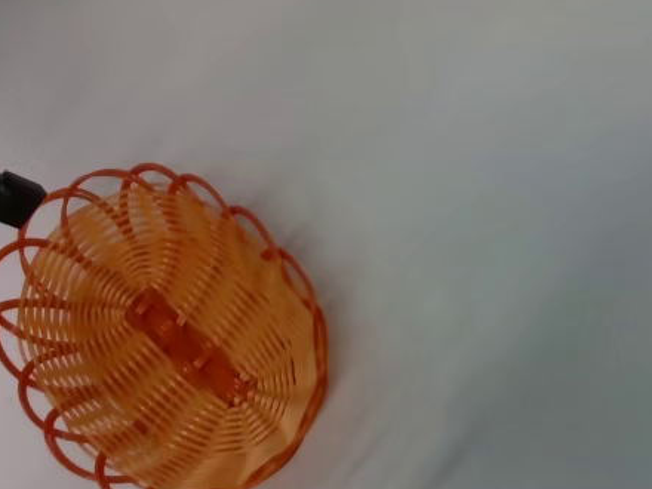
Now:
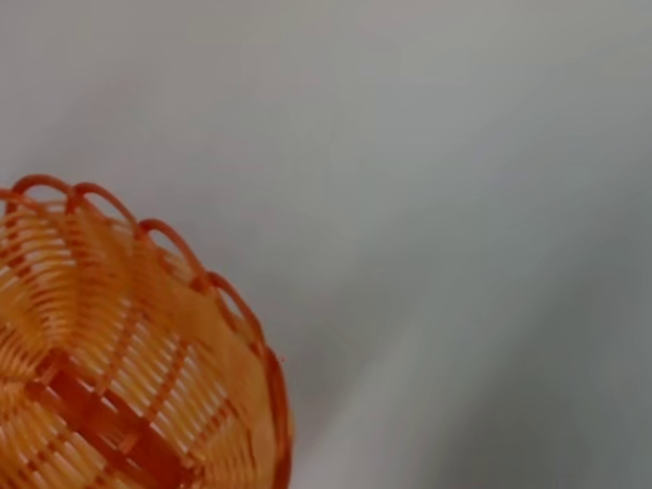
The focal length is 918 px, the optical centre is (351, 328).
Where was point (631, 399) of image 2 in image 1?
out of view
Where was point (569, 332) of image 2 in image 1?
out of view
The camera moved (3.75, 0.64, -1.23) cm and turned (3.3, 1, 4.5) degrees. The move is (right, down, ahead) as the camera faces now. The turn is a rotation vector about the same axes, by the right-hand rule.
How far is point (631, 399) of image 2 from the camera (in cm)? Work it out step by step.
Same point in image 1: out of view, so can't triangulate
Depth ≈ 32.9 cm
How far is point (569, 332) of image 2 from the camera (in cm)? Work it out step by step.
Same point in image 1: out of view, so can't triangulate
Depth ≈ 33.6 cm
